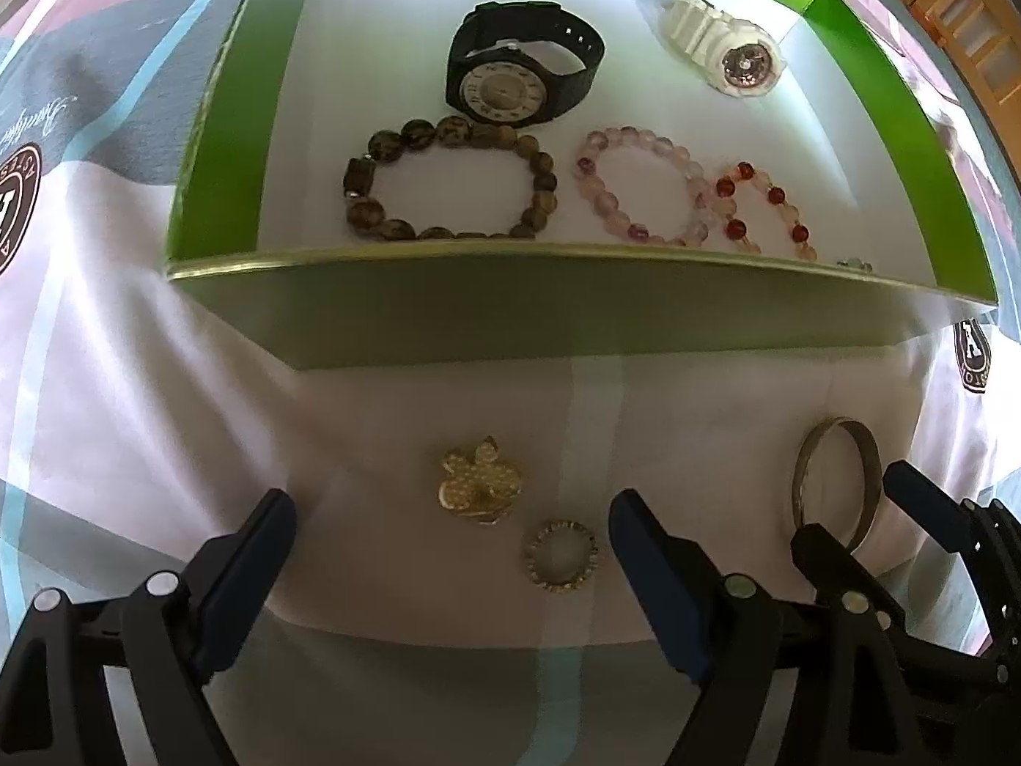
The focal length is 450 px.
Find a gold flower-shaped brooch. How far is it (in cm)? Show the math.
Pixel: (477, 481)
Edge pixels: (451, 451), (502, 516)
Size in pixels = sqrt((502 - 451)^2 + (516 - 451)^2) = 83 px
Actual size: about 2.2 cm
Distance from the camera = focal length * actual size / size in pixels = 450 * 2.2 / 83 = 11.9 cm
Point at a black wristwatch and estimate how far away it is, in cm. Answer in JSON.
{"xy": [519, 78], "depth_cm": 12.3}
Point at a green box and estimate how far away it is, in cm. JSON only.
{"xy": [216, 148], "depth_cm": 6.7}
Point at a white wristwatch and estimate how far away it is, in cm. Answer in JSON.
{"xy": [725, 50], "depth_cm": 13.5}
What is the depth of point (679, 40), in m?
0.153
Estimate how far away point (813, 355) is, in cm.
13.9
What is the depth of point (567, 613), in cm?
11.8
